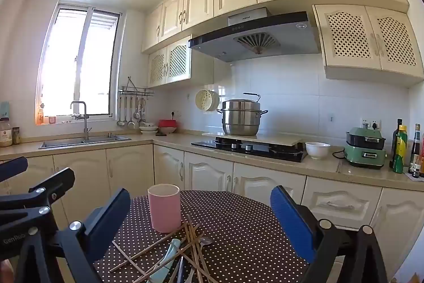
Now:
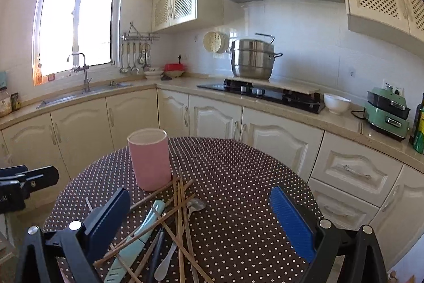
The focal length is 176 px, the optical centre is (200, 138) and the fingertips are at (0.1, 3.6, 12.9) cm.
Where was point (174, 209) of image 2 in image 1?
[189, 244]
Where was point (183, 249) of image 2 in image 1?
[201, 270]
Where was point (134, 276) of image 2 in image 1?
out of view
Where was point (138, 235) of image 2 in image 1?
[163, 264]
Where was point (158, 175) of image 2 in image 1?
[172, 220]
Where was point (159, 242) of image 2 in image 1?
[181, 268]
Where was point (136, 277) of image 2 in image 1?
out of view
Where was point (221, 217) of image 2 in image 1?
[225, 248]
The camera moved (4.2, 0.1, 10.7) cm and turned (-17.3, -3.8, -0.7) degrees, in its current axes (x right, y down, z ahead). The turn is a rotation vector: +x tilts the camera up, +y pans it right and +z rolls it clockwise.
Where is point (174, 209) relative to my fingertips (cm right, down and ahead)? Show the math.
Match in image 1: (189, 244)
Lens distortion: too large to triangulate
Estimated depth ≈ 27.1 cm
Right of the camera ≈ -4.4 cm
Down from the camera ≈ 11.7 cm
From the fingertips = (right, down, depth) − fingertips = (-4.4, 11.7, 27.1) − (0.1, 3.6, 12.9) = (-4.5, 8.1, 14.2) cm
Between the fingers? no
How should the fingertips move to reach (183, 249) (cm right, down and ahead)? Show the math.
Match in image 1: (201, 270)
Lens distortion: too large to triangulate
Estimated depth ≈ 20.8 cm
Right of the camera ≈ -2.4 cm
Down from the camera ≈ 15.3 cm
From the fingertips = (right, down, depth) − fingertips = (-2.4, 15.3, 20.8) − (0.1, 3.6, 12.9) = (-2.5, 11.7, 7.9) cm
Between the fingers? no
